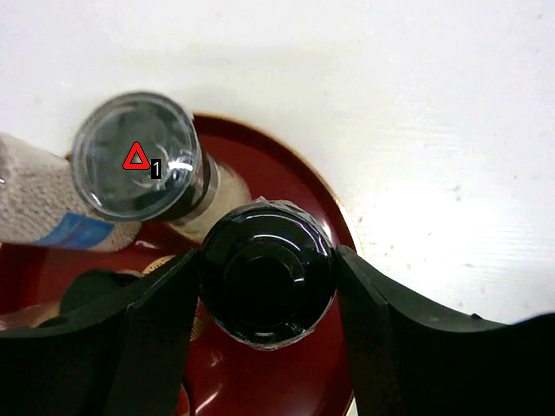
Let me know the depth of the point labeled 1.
151 millimeters.
